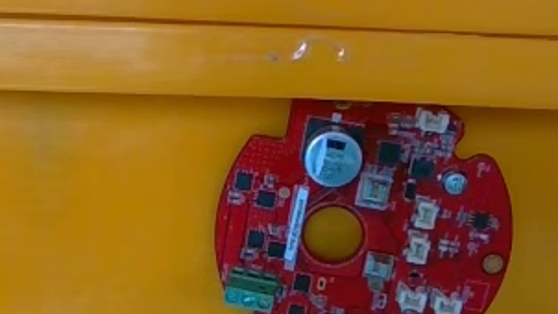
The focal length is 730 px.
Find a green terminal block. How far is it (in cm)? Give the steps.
Position in the image: (241, 289)
Edges: (225, 286), (274, 295)
Span in the image = √((274 - 225)² + (295 - 286)²) = 50 px
Physical span ≈ 1.5 cm
Depth = focal length · physical span / span in the image = 730 · 1.5 / 50 = 21.9 cm
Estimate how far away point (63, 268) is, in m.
0.24
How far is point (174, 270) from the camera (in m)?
0.24
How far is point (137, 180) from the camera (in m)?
0.23
